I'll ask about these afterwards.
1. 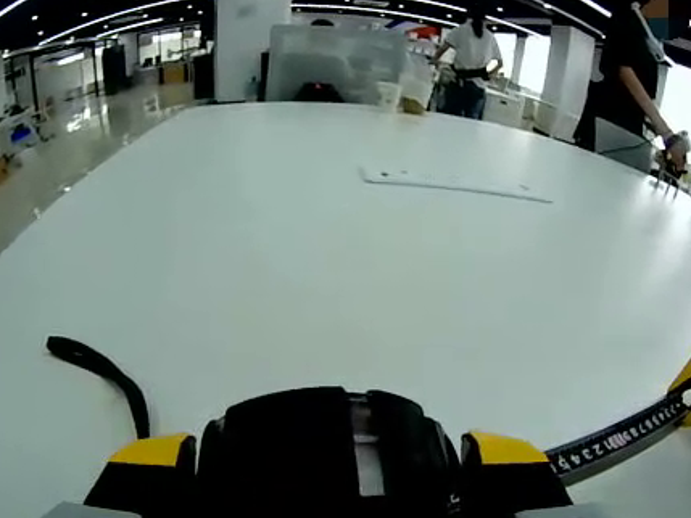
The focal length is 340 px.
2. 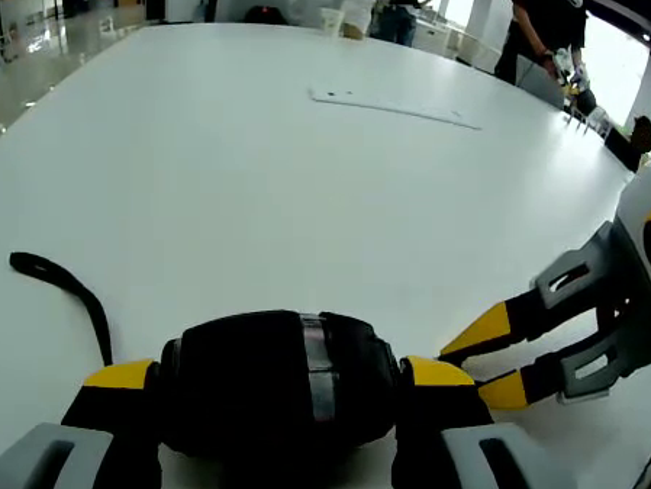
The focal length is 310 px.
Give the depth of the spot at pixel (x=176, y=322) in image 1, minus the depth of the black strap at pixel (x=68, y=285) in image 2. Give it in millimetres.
75

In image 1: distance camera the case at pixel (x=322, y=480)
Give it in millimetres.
68

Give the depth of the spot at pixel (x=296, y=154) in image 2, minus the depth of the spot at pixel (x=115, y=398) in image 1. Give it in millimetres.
143

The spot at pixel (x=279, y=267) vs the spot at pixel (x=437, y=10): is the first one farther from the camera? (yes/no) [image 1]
no

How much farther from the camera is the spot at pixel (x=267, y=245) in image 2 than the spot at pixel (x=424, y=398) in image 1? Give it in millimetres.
31

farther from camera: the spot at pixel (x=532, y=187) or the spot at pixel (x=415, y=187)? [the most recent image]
spot at pixel (x=532, y=187)

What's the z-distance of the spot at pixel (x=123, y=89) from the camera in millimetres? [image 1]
4296

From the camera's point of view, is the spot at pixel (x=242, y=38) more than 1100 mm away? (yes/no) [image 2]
no

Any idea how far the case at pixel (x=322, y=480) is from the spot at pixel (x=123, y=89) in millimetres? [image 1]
6356

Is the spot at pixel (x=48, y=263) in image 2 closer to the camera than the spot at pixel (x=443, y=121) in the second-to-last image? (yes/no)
yes

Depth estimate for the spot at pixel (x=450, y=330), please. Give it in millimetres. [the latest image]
202

